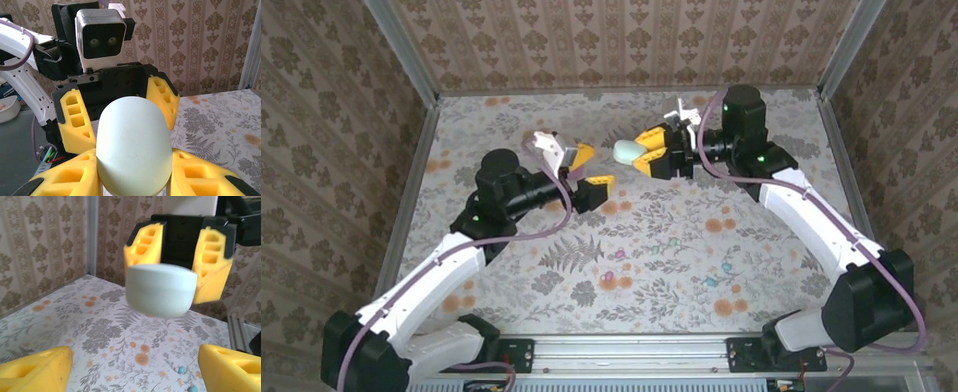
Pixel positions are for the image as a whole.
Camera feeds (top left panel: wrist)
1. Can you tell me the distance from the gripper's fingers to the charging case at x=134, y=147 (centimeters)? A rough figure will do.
2 centimeters
